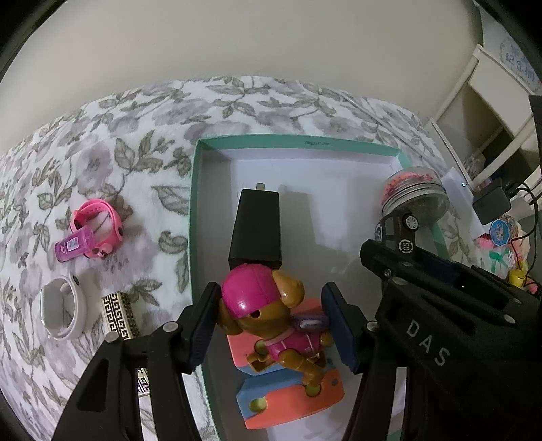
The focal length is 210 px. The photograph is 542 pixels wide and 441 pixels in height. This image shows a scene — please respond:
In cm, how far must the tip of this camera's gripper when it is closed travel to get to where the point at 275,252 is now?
2.8

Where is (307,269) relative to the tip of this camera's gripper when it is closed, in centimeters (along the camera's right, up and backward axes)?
(2.9, 0.7, -2.8)

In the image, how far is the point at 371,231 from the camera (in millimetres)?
180

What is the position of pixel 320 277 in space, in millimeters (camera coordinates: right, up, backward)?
(39, -35, -157)

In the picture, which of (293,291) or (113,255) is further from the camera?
(113,255)

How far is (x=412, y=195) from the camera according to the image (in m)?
0.134

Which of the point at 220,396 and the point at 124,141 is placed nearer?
the point at 220,396

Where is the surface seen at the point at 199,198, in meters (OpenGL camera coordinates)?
(-0.056, 0.028, -0.158)

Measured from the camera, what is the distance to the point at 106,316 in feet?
0.366

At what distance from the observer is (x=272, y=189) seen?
182 millimetres

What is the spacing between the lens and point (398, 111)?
30.8cm

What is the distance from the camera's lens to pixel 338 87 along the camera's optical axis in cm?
30.1

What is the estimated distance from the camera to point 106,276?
0.439 feet

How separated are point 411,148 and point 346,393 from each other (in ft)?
1.117

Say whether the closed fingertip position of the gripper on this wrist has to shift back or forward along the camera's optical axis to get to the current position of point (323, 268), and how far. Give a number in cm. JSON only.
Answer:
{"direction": "forward", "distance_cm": 3.0}

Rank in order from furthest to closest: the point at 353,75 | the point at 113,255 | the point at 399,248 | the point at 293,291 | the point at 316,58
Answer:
1. the point at 353,75
2. the point at 316,58
3. the point at 113,255
4. the point at 399,248
5. the point at 293,291

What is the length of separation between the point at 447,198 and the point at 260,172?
17.9 cm

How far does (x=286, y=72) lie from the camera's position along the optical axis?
277mm

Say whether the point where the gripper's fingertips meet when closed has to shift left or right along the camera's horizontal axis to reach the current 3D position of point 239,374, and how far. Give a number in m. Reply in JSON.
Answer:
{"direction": "left", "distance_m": 0.021}

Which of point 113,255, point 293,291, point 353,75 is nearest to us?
point 293,291

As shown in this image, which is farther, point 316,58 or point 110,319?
point 316,58

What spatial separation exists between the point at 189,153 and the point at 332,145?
14.6 cm

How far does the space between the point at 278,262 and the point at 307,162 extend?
12.7 cm

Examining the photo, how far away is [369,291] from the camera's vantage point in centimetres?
15.7

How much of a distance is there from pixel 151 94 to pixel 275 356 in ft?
1.195

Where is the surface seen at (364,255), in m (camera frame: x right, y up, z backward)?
(0.064, -0.015, -0.131)

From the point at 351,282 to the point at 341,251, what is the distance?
0.027 meters
